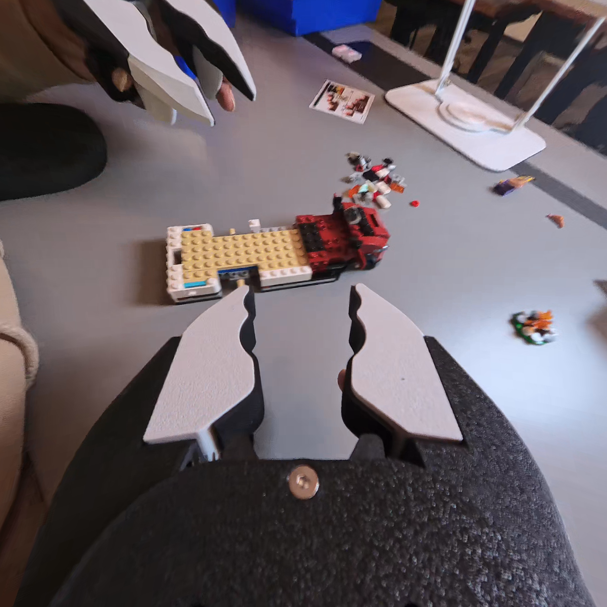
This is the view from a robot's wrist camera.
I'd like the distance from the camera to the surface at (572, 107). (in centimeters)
237.6 centimeters
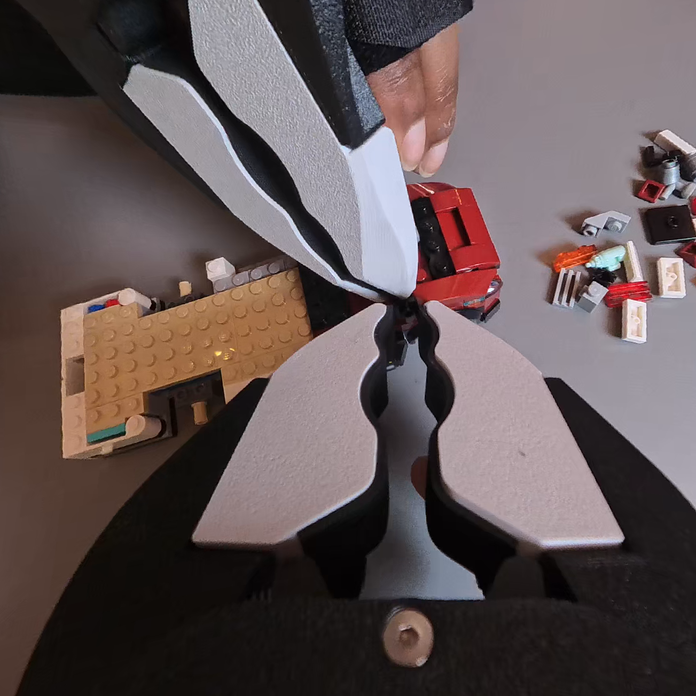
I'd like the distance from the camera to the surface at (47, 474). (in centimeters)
20.9 centimeters
